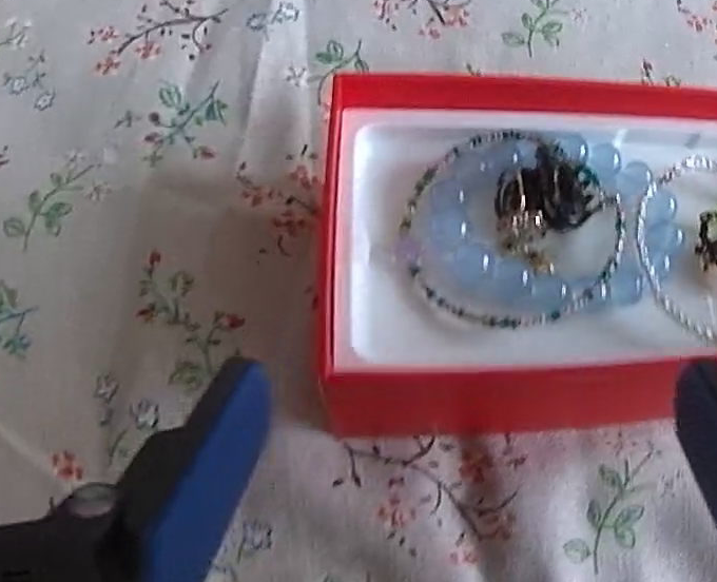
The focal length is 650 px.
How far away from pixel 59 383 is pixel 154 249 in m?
0.055

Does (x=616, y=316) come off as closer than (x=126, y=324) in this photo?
Yes

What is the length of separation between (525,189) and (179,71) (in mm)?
148

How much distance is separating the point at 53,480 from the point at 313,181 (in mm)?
135

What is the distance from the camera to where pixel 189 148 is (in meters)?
0.229

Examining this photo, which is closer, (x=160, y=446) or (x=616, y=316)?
(x=160, y=446)

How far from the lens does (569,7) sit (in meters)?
0.255

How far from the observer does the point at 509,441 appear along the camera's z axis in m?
0.189

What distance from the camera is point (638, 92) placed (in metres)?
0.181

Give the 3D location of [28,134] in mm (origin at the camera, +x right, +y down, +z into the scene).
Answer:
(-135, -57, 232)

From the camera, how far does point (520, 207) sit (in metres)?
0.174

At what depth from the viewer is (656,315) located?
0.162 meters

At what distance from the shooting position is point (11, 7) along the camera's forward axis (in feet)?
0.844

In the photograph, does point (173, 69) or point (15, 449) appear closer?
point (15, 449)

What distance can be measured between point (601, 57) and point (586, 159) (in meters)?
0.096

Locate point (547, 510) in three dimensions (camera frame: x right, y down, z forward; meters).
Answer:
(0.053, 0.067, 0.179)

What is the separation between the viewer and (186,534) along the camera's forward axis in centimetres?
8.1
